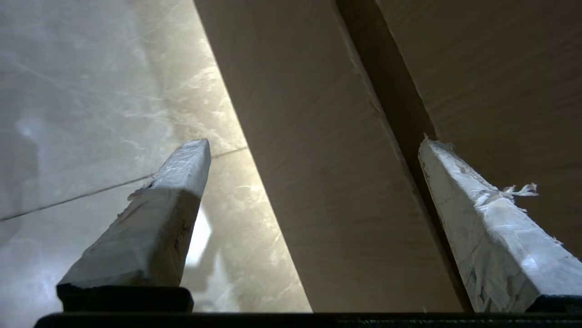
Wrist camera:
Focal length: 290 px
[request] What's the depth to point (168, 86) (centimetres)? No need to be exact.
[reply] Maybe 61 centimetres.
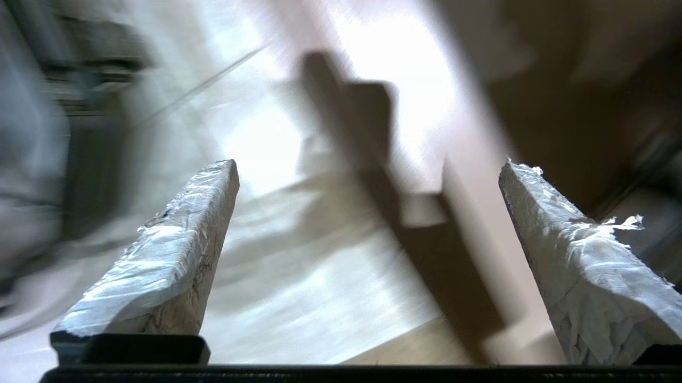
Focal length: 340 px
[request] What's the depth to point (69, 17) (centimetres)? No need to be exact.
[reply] Maybe 38 centimetres.
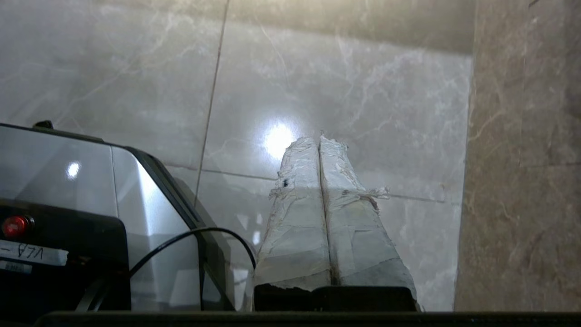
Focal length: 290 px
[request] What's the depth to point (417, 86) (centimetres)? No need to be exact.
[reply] Maybe 65 centimetres.
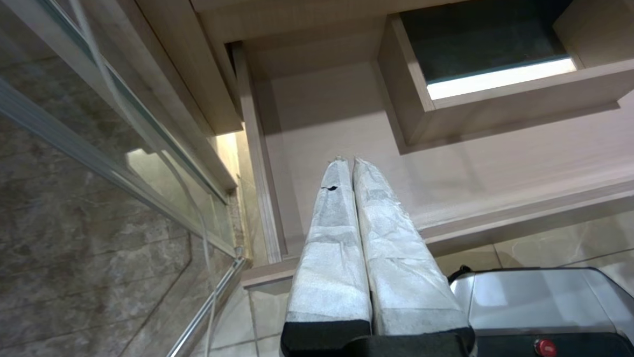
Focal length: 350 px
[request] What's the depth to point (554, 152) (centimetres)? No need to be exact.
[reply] Maybe 61 centimetres.
